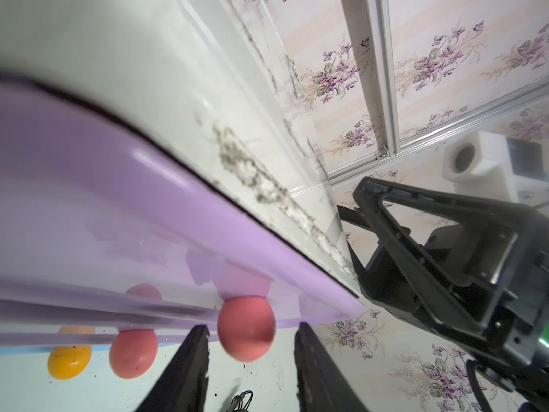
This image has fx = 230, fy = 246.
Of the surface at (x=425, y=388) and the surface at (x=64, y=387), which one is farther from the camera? The surface at (x=425, y=388)
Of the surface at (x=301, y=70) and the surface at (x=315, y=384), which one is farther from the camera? The surface at (x=301, y=70)
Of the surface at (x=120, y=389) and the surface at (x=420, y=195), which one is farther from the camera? The surface at (x=120, y=389)
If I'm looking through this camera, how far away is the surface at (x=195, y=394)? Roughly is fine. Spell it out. Seventy-one millimetres
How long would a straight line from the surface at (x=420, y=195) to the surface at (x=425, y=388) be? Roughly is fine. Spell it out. Six hundred sixteen millimetres
